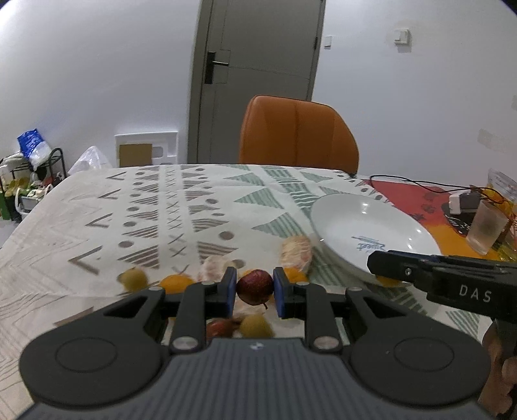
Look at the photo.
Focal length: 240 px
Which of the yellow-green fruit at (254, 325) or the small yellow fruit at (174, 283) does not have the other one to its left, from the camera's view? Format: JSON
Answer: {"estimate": "the small yellow fruit"}
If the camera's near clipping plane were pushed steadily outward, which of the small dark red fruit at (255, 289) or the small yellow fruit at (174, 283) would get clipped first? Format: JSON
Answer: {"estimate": "the small dark red fruit"}
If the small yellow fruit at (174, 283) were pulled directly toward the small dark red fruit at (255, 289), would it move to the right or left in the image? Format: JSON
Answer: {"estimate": "right"}
